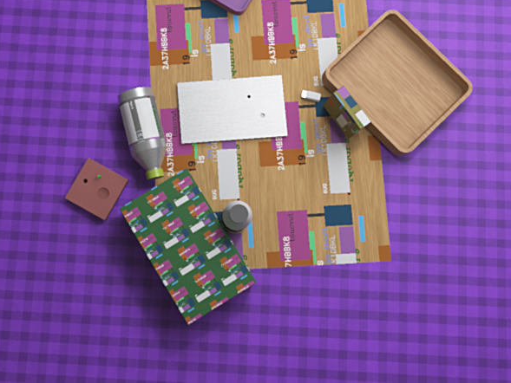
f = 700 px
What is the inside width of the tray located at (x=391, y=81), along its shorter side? 16.8 centimetres.
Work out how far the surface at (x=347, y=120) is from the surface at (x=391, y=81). 14.2 centimetres.
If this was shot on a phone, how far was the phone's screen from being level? 7°.
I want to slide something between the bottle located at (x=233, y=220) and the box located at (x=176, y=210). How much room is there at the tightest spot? 0.5 centimetres.
